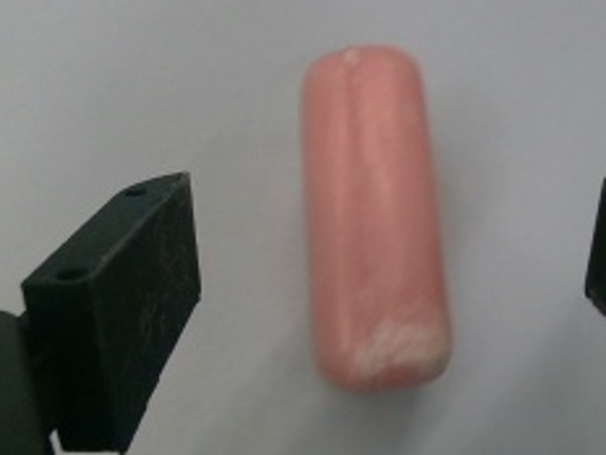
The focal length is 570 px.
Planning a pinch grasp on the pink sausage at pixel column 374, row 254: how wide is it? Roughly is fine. 3 centimeters
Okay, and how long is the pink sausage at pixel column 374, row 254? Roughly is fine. 8 centimeters
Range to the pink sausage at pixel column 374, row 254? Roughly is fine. 12 centimeters
